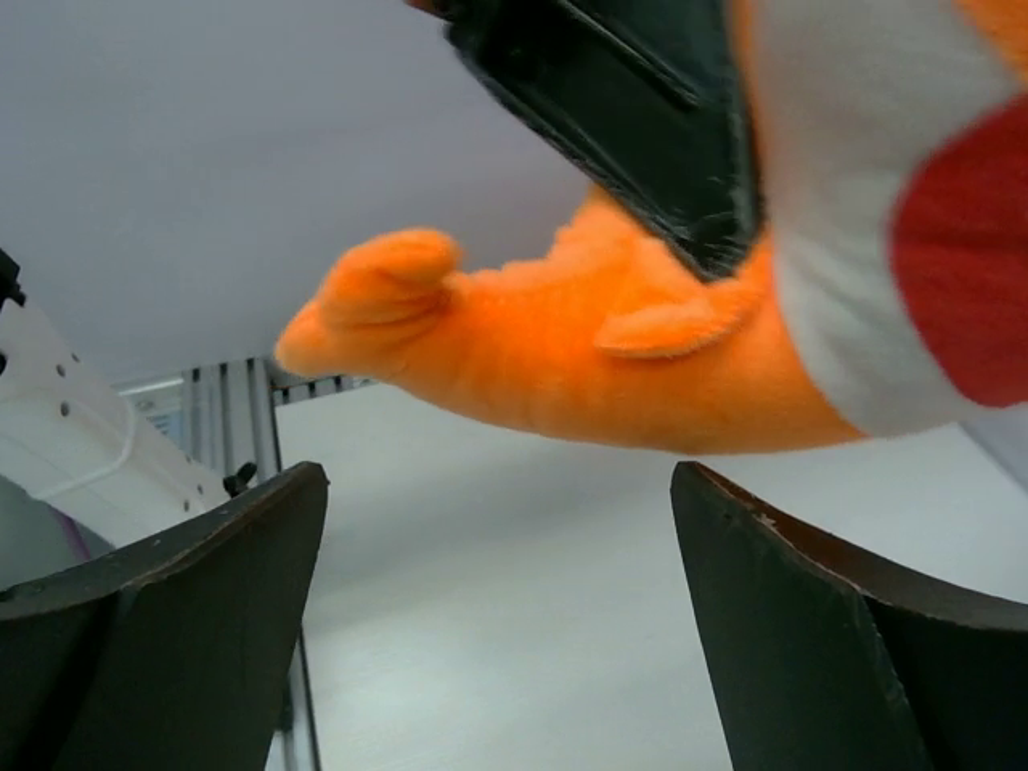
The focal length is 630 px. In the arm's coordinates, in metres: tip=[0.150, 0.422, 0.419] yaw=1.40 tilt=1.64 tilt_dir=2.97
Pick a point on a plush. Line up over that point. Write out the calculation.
Plush: pixel (869, 317)
Spot straight below the gripper: (498, 476)
Error right in the picture ≈ 0.056 m
Error up in the picture ≈ -0.014 m, after correcting for the viewing angle (in raw pixels, the point is above the landing spot)
Picture right, in the arm's axes = (cos(yaw), sin(yaw)) = (cos(1.40), sin(1.40)) = (0.170, 0.985)
Picture up, in the arm's axes = (-sin(yaw), cos(yaw)) = (-0.985, 0.170)
Move = error right · picture right + error up · picture up = 0.056 · (0.170, 0.985) + (-0.014) · (-0.985, 0.170) = (0.023, 0.053) m
Goal = tip + move = (0.150, 0.422) + (0.023, 0.053) = (0.173, 0.475) m
Distance to move = √(0.023² + 0.053²) = 0.058 m
Already lined up (within 0.02 m)? 0.058 ≥ 0.02, so no
